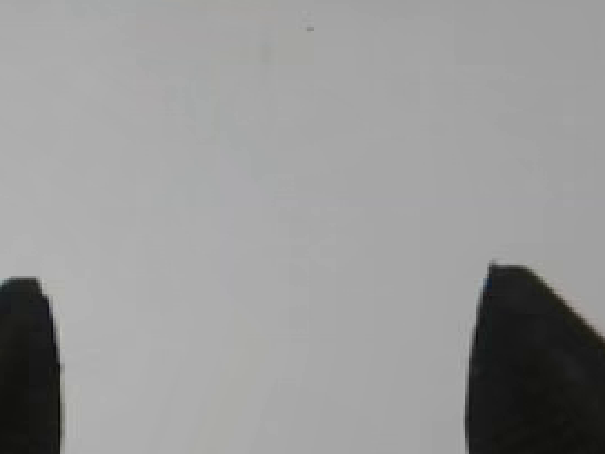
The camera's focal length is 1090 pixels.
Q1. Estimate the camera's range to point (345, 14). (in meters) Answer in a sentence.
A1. The camera is 0.460 m from point (345, 14).

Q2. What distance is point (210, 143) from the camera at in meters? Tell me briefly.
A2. Depth: 0.415 m.

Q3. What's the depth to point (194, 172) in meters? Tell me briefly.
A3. Estimated at 0.407 m.

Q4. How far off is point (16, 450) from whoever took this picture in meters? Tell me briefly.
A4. Maybe 0.102 m.

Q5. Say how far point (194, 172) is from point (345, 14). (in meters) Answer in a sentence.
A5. It's about 0.106 m.

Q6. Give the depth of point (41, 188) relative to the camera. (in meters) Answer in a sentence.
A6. It's about 0.398 m away.

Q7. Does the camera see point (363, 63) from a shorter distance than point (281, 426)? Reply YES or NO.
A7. NO

